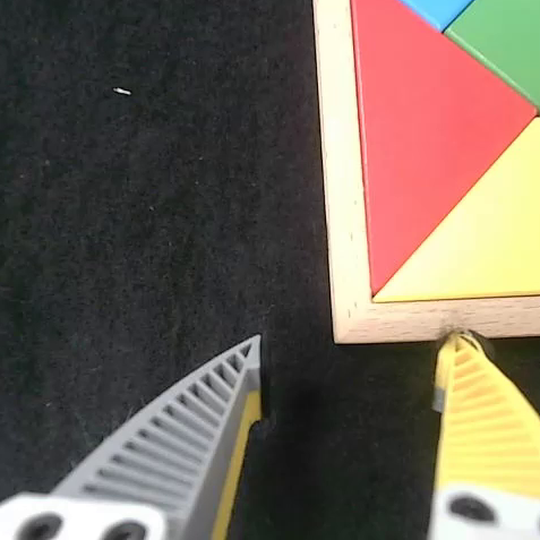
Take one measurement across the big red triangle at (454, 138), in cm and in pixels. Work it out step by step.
Physical size ≈ 4.2 cm
Endpoints: (361, 145), (519, 134)
Size in the image = √((519 - 361)² + (145 - 134)²) = 158 px
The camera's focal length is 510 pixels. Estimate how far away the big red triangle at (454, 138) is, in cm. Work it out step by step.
Depth = focal length × physical size / size in the image = 510 × 4.2 / 158 = 13.6 cm
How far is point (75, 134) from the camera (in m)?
0.147
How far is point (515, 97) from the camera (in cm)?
13.9
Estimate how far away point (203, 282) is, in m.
0.140
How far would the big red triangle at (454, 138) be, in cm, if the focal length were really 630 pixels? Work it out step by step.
Depth = focal length × physical size / size in the image = 630 × 4.2 / 158 = 16.7 cm
